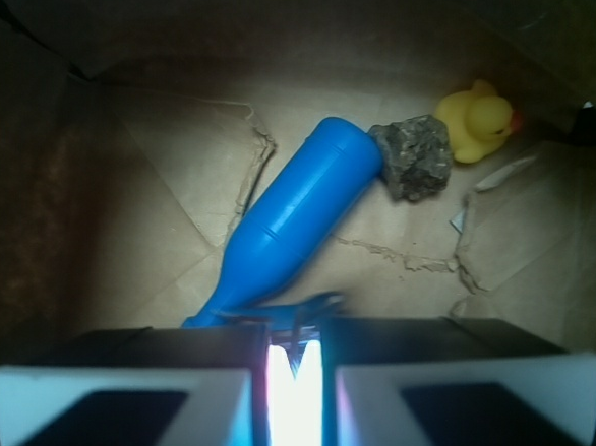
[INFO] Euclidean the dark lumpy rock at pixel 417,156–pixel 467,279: 6 cm
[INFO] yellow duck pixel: 478,121
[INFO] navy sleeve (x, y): navy sleeve not found
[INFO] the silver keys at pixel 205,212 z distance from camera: not in view
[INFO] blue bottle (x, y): 298,209
